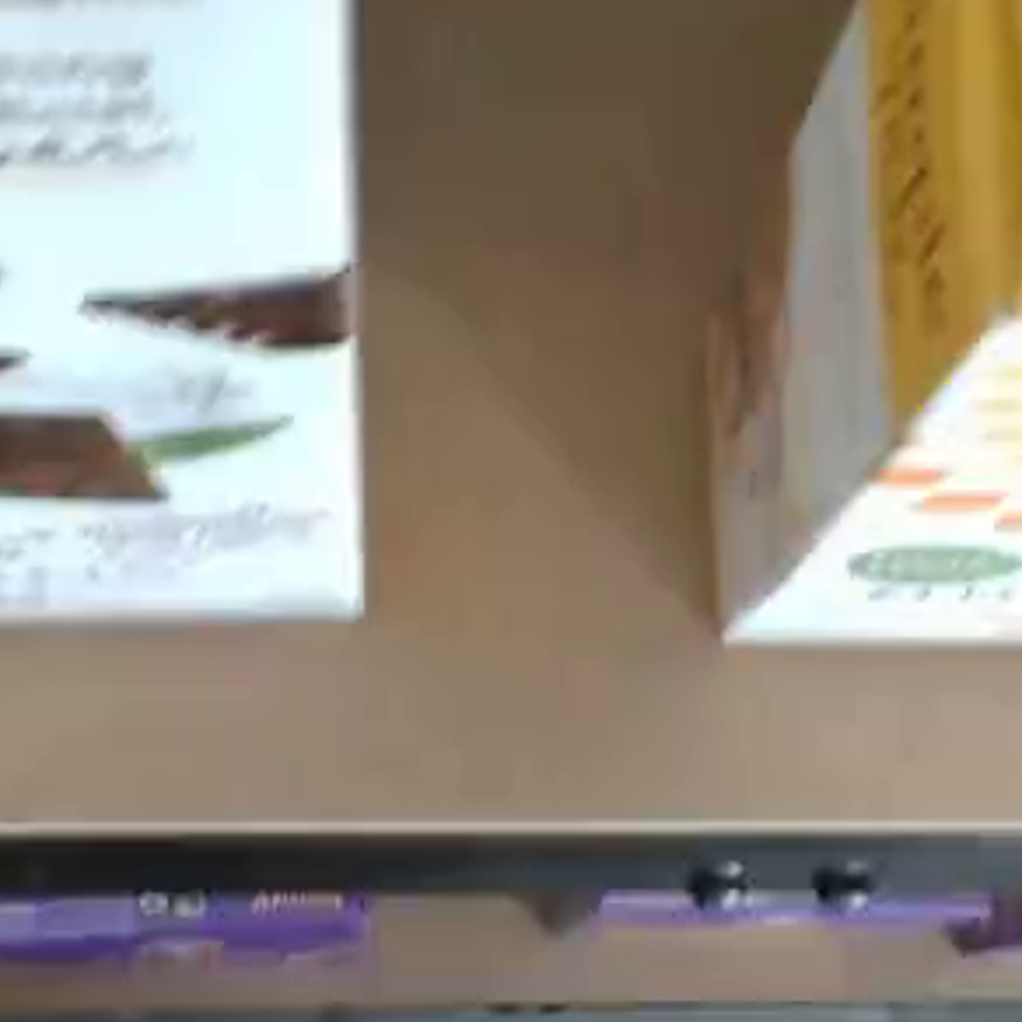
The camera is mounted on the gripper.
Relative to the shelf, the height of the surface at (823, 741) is 0mm.
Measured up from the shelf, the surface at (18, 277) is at 133mm.
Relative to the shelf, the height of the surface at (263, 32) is 168mm.
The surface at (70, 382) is 108mm above the shelf.
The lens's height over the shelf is 289mm.
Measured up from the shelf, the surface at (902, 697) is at 0mm.
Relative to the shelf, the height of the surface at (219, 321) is 121mm.
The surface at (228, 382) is 105mm above the shelf.
